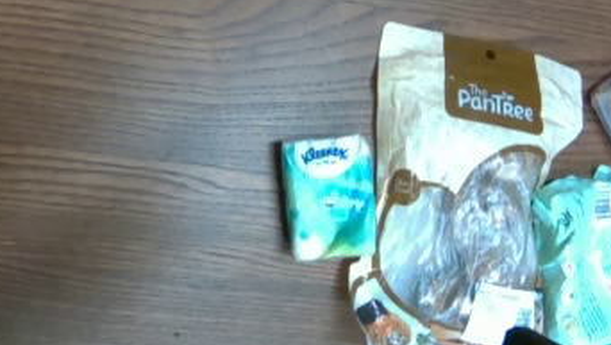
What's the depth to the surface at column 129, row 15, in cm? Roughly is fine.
36 centimeters.
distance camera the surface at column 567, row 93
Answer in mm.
436 millimeters.
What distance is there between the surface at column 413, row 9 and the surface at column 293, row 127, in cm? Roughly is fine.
12 centimeters.
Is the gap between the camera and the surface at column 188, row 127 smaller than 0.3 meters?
No.
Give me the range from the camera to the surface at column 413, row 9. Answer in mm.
416 millimeters.
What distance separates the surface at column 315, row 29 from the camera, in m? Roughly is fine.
0.40 meters.
